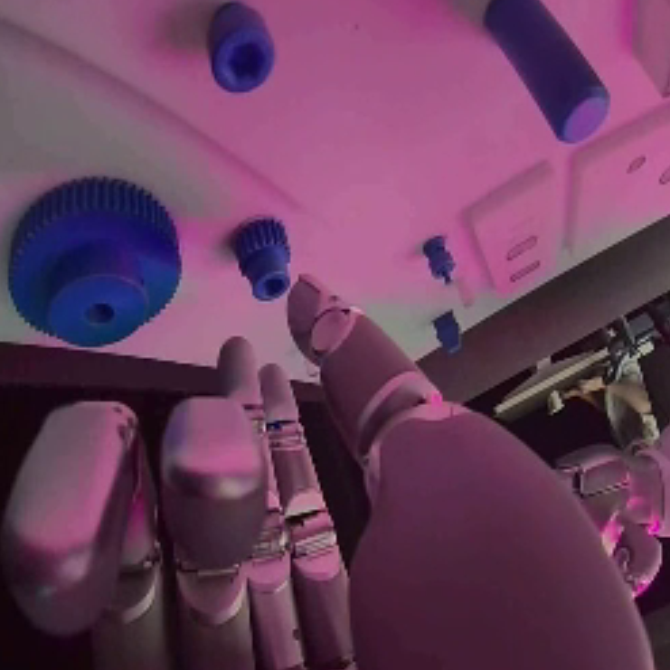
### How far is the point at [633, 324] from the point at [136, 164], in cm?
154.4 centimetres

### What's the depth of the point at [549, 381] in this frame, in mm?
1511 millimetres

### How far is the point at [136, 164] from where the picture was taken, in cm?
10.8 centimetres

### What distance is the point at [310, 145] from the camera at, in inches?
5.1 inches

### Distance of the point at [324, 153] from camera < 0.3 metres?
yes

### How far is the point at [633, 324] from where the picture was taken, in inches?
43.9 inches

